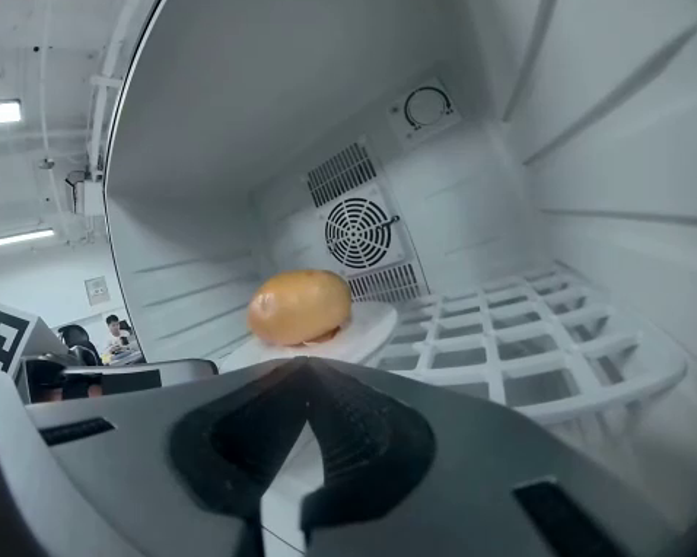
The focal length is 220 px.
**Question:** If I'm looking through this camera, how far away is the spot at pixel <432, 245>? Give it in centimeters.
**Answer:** It's roughly 22.0 centimeters from the lens.

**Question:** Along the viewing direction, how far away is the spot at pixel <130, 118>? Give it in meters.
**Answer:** Roughly 0.092 meters.

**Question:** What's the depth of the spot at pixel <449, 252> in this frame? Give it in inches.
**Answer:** It's roughly 8.5 inches from the lens.

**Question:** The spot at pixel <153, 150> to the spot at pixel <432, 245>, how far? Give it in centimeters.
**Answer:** Straight line: 29.4 centimeters.

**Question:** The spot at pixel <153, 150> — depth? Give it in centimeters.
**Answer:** Approximately 13.7 centimeters.

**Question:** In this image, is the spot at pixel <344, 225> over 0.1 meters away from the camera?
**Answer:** Yes

